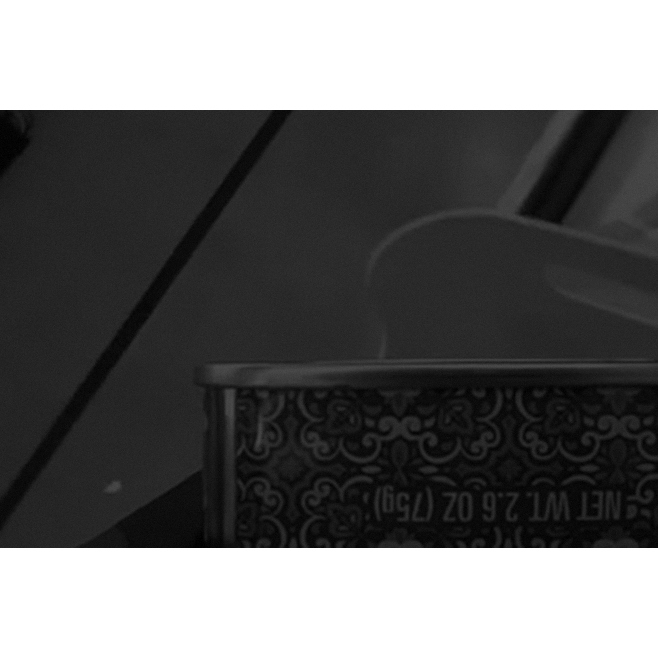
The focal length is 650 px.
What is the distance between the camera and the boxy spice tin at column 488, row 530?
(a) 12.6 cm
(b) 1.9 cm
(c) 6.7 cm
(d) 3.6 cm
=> c
